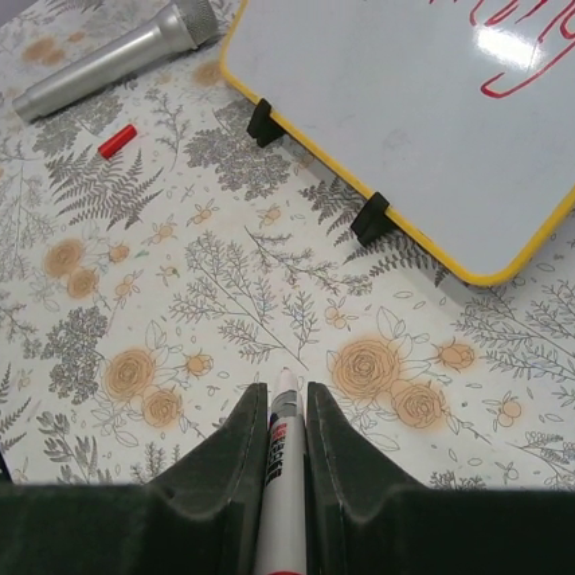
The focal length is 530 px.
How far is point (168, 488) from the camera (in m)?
0.079
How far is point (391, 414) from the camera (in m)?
0.317
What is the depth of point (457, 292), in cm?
34.3
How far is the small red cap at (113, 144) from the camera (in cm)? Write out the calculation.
True span ≈ 4.2 cm
Endpoints: (101, 155), (134, 127)
Span in the image = √((134 - 101)² + (155 - 127)²) = 43 px
Distance from the camera = focal length × true span / span in the image = 530 × 4.2 / 43 = 51.8 cm
